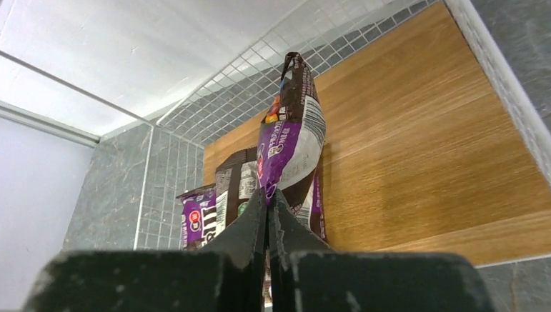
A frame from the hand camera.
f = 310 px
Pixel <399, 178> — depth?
Roughly 21.1 centimetres
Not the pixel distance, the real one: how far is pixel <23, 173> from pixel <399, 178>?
Roughly 83.5 centimetres
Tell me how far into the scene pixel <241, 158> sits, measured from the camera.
Roughly 29.9 centimetres
